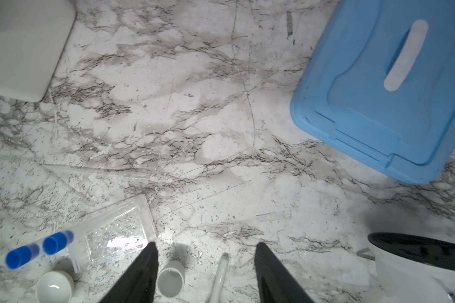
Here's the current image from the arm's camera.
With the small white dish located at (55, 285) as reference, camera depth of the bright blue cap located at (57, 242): closer.
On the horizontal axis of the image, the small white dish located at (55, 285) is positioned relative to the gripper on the left.
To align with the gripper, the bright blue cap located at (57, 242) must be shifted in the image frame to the right.
